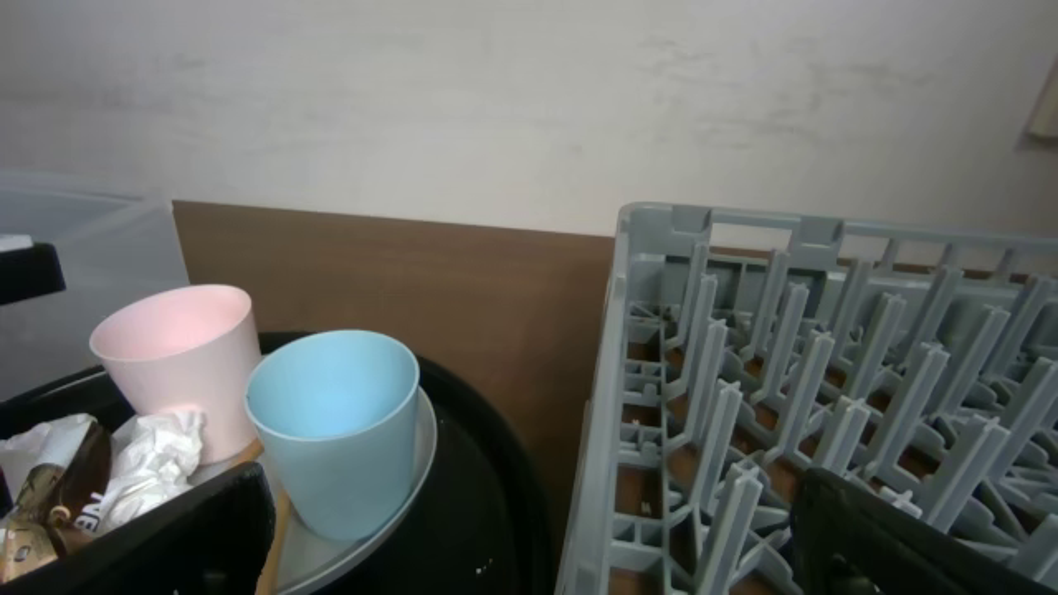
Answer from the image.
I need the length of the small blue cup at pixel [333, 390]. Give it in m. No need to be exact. 0.10 metres
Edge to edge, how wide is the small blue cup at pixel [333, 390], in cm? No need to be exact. 7 centimetres
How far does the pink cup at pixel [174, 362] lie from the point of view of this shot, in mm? 261 millimetres
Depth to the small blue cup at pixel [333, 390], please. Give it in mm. 278 millimetres
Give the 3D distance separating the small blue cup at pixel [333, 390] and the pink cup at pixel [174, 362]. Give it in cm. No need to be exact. 8 centimetres
